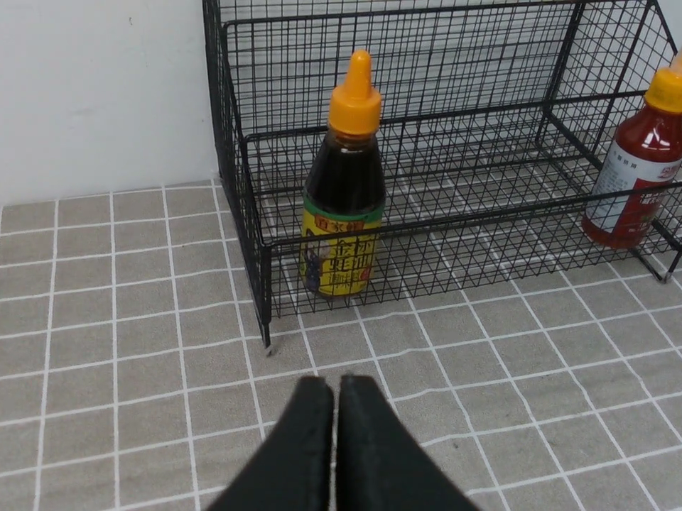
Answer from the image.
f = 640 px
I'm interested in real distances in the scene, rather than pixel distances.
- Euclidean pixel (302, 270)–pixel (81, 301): 18.7 cm
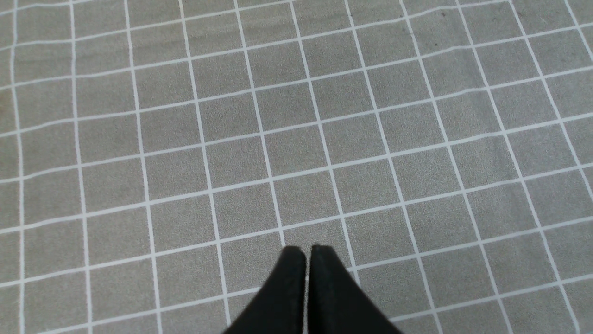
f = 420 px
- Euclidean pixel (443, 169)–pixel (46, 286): 30.8 cm
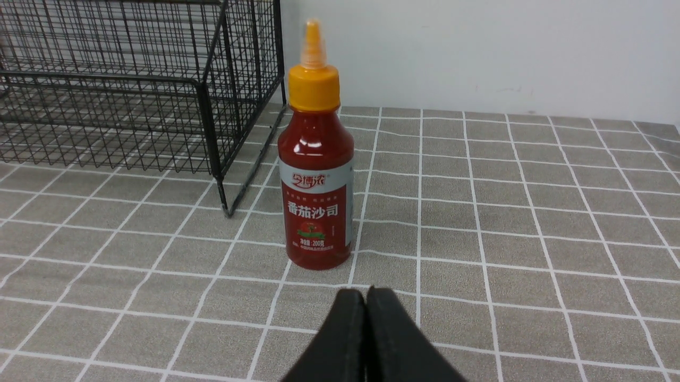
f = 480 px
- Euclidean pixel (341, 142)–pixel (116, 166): 27.1 cm
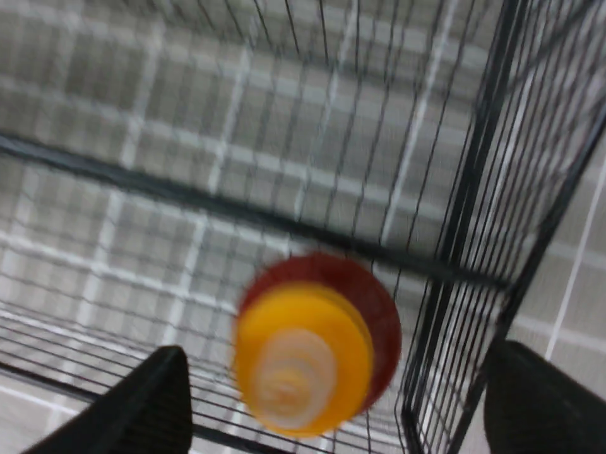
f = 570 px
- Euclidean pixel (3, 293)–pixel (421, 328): 22.8 cm
